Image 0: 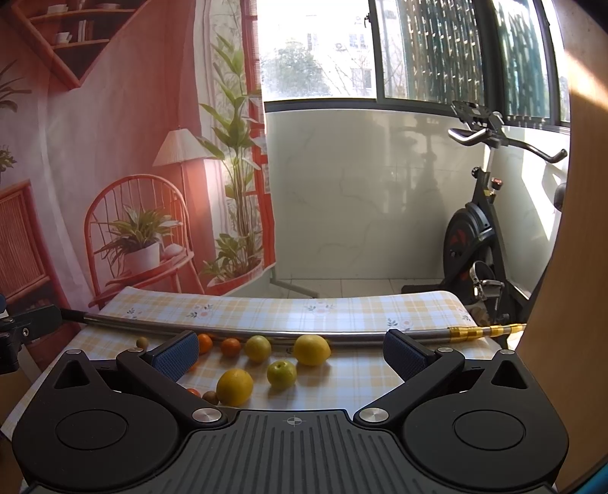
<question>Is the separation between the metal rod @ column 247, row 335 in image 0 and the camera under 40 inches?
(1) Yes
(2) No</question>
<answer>(1)</answer>
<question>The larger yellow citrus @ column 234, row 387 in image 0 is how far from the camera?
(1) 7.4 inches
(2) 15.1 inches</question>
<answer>(2)</answer>
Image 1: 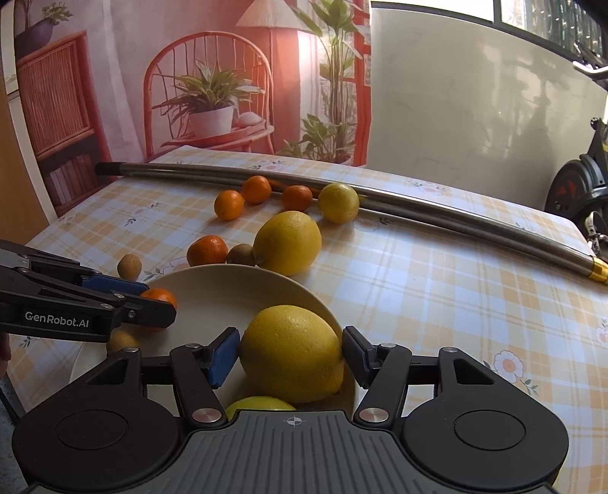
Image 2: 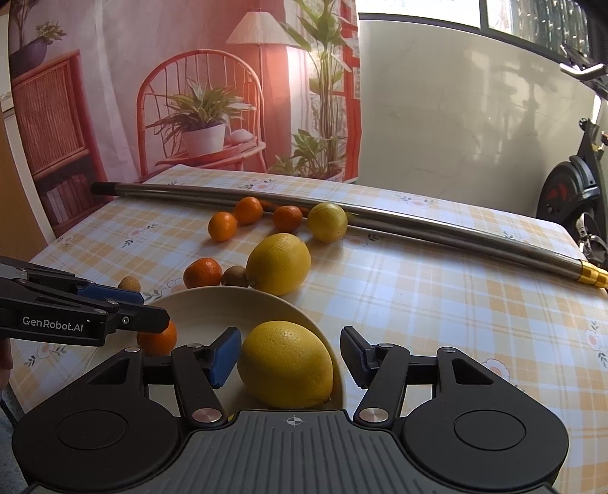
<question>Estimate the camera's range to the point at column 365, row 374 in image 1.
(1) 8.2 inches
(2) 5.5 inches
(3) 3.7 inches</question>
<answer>(3)</answer>
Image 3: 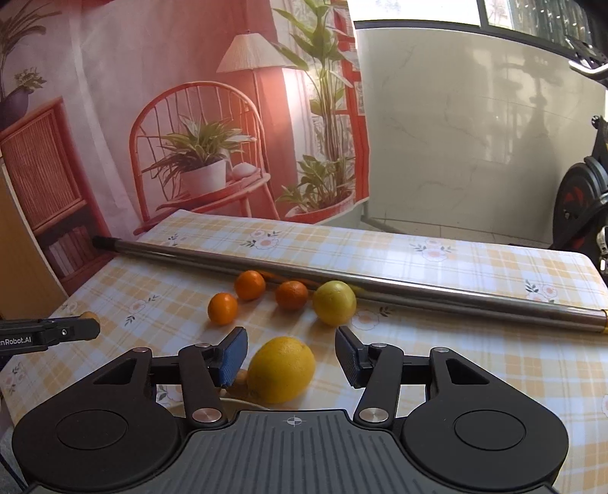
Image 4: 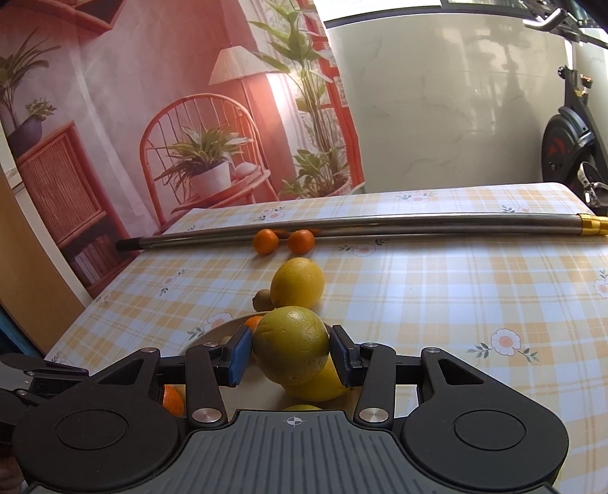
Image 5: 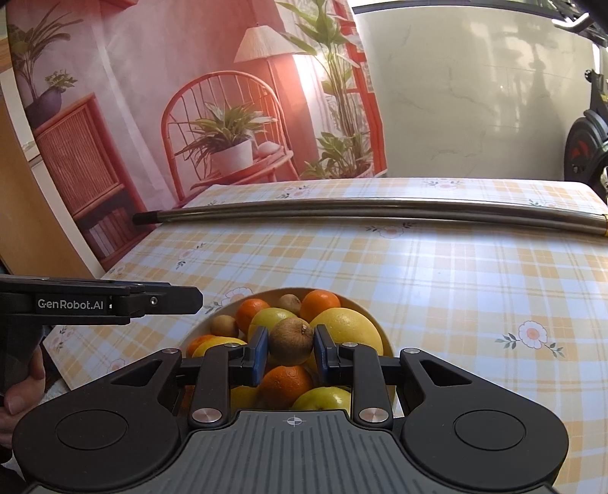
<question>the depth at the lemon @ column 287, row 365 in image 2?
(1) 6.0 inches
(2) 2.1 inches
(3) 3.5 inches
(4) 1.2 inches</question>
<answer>(1)</answer>
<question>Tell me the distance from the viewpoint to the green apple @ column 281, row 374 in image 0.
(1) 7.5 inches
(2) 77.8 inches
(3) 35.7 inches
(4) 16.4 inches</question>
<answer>(4)</answer>
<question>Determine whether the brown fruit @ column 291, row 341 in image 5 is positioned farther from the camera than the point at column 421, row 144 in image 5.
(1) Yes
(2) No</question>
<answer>(2)</answer>
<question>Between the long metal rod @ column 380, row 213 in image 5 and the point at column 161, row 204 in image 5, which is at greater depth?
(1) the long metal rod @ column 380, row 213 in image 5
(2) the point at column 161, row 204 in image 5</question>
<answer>(2)</answer>
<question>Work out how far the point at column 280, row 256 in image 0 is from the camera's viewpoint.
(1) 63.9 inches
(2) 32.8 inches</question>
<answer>(1)</answer>
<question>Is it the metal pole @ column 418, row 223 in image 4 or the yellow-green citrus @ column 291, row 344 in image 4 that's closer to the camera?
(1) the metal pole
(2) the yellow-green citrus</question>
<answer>(2)</answer>
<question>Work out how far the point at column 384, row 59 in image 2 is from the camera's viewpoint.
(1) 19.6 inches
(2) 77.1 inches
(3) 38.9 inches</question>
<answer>(3)</answer>
